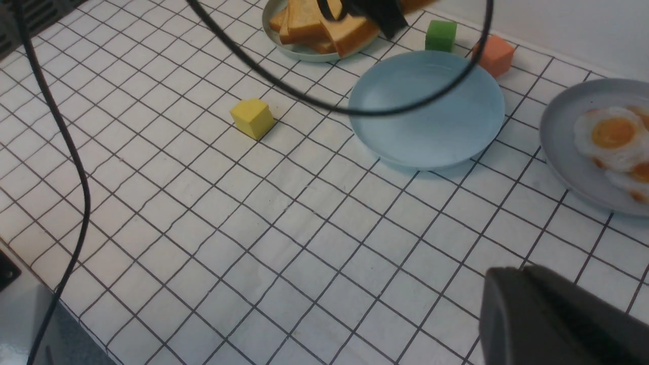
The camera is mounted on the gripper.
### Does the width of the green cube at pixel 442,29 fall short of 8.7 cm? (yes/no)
yes

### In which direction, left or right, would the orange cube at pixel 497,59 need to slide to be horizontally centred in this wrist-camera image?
left

